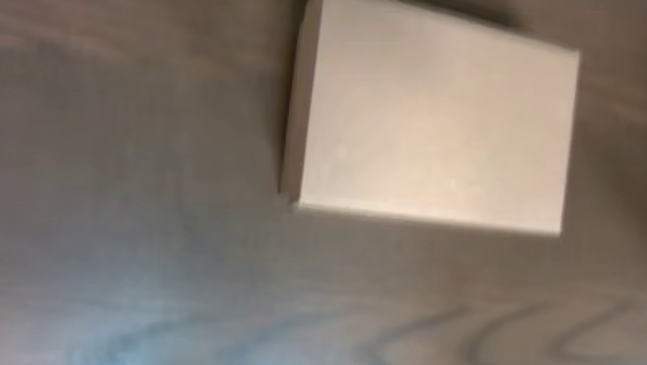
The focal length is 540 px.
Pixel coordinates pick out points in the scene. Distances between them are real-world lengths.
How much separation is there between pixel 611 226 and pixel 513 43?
252 mm

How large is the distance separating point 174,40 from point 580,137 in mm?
370

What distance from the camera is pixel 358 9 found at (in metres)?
0.34

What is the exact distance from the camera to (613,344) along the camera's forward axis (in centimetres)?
50.3

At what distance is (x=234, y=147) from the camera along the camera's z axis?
425mm

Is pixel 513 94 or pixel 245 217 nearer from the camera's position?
pixel 513 94

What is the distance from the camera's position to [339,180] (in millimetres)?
337

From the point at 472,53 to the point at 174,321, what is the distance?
0.954ft

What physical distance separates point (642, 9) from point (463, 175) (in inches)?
13.00

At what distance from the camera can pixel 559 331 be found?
488 mm

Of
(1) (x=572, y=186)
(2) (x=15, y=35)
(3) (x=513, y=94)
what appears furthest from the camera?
(1) (x=572, y=186)

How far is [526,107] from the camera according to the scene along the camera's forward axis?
1.210 feet

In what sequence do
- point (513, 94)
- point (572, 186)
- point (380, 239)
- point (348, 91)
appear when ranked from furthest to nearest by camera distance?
point (572, 186)
point (380, 239)
point (513, 94)
point (348, 91)

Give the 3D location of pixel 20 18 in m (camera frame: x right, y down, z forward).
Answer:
(-0.198, -0.107, 0.397)

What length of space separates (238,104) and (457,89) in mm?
168

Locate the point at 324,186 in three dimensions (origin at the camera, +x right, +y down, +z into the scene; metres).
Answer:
(0.002, 0.003, 0.335)

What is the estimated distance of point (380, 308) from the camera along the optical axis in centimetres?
44.9

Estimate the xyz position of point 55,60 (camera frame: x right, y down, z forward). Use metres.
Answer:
(-0.180, -0.082, 0.401)

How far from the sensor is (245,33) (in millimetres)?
429

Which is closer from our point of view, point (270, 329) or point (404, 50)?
point (404, 50)

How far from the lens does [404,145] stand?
347 mm

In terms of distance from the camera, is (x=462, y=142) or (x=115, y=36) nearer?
(x=462, y=142)

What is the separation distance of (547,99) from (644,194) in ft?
0.77
